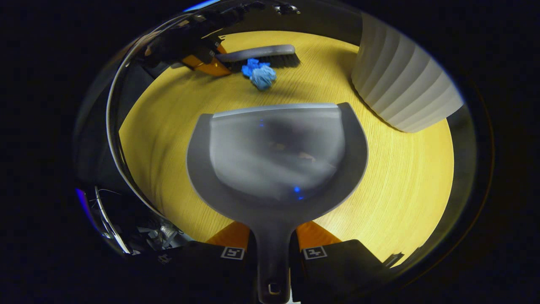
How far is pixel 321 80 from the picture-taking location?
0.183m

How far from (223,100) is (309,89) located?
0.459 feet

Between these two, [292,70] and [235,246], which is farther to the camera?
[292,70]

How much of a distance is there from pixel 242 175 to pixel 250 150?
3.5 centimetres

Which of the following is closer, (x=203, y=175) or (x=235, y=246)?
(x=235, y=246)

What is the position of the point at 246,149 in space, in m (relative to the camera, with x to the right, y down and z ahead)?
(-0.029, -0.008, 0.159)

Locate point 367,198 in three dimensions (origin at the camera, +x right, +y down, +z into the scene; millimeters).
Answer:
(123, 62, 132)

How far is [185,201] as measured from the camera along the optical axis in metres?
0.166

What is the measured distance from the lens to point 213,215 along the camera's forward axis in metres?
0.156

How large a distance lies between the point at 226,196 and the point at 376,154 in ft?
0.647

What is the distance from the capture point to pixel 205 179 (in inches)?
5.25

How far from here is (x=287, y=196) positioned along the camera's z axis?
136 millimetres

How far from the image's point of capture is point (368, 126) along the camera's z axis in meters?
0.153

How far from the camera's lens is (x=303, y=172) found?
14.1 cm

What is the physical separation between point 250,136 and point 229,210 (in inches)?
3.88

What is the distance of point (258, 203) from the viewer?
0.443 ft

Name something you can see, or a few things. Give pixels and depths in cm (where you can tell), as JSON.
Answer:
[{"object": "broom", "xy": [265, 55]}, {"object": "blue paper", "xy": [259, 75], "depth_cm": 17.6}, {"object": "bin", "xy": [400, 84]}, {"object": "dustpan", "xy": [276, 156], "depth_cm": 15.2}]

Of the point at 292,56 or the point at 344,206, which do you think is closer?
the point at 344,206
